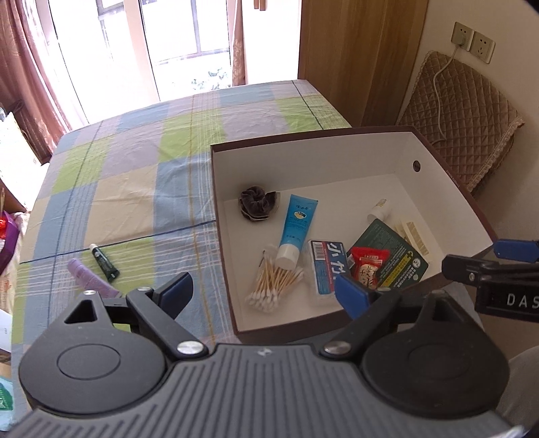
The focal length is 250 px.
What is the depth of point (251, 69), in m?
1.245
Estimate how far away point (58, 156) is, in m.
0.519
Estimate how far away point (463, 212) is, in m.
0.285
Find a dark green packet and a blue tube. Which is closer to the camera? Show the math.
Dark green packet: pixel (405, 268), depth ≈ 30.6 cm
Blue tube: pixel (300, 213), depth ≈ 38.4 cm
Comparison: 30.6 < 38.4
Answer: dark green packet
